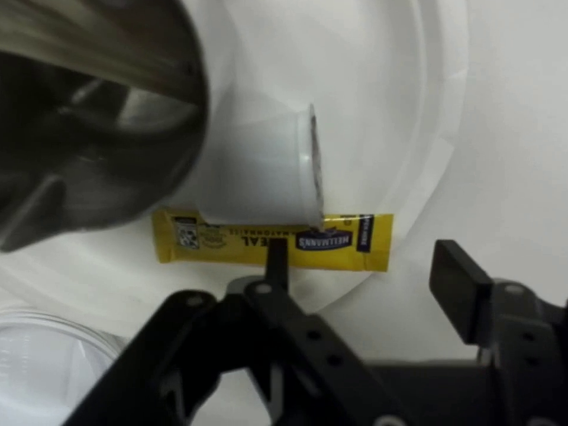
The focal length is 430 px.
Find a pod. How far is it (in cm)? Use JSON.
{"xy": [262, 168], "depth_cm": 15.3}
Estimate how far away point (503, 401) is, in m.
0.078
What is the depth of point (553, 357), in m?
0.089
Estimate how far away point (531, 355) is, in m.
0.089
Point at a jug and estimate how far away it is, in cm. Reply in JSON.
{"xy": [53, 142], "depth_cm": 12.9}
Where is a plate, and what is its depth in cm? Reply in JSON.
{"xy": [372, 77], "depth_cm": 17.7}
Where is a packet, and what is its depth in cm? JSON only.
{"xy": [248, 248], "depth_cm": 19.9}
